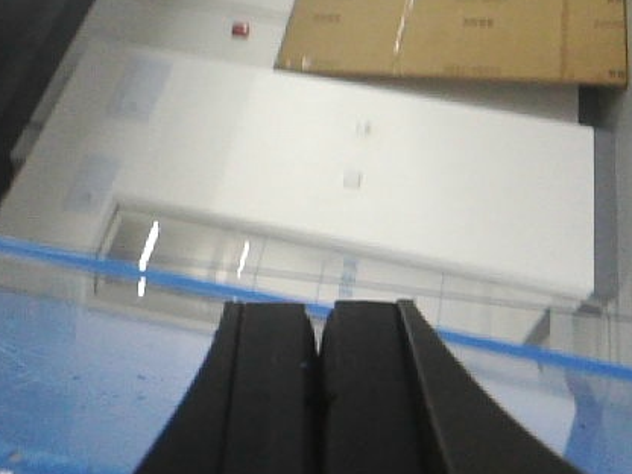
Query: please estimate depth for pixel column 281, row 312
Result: ~0.114 m
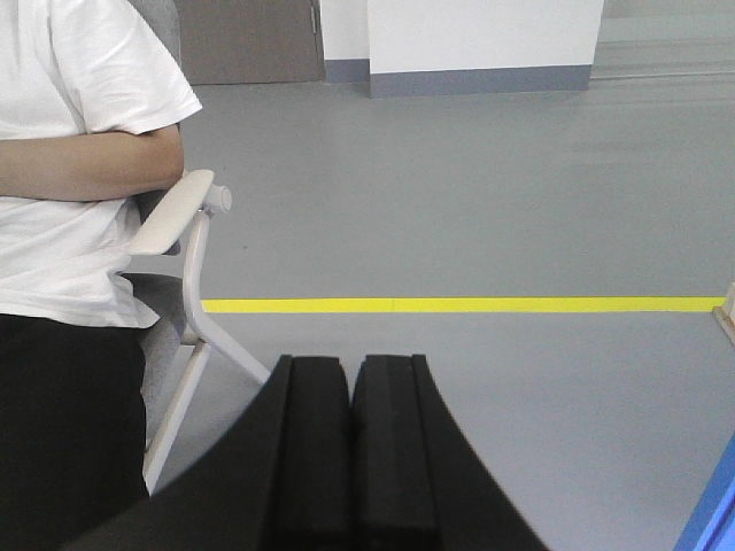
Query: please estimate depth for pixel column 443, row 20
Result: ~2.540 m
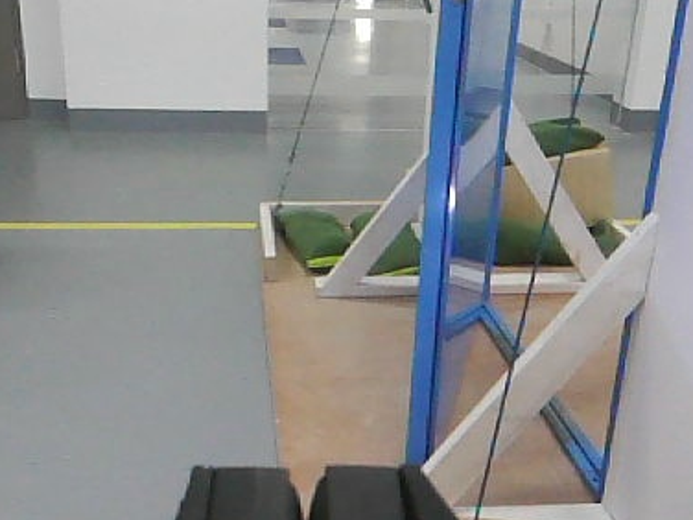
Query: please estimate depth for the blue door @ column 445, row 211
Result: ~1.586 m
